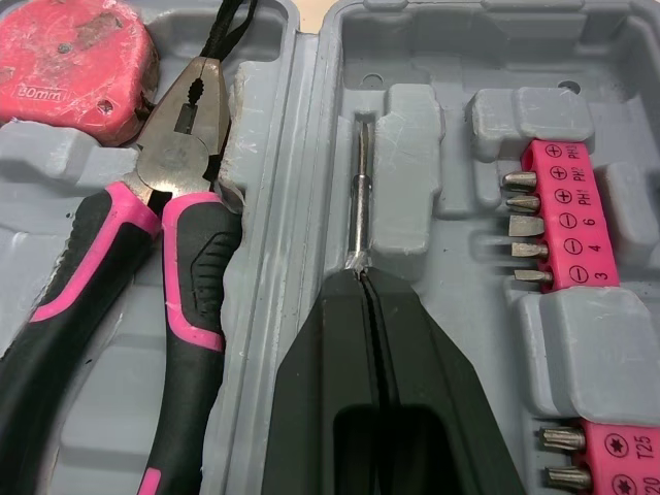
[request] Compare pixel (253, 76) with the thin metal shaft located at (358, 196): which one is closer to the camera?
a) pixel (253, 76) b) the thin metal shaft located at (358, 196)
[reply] b)
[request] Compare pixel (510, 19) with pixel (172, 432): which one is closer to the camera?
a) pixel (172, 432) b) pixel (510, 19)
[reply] a)
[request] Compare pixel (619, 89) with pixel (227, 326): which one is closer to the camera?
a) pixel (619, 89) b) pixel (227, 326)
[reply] b)
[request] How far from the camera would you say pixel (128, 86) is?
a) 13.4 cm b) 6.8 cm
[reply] a)
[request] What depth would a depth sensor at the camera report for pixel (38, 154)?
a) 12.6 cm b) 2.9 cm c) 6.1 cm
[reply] a)
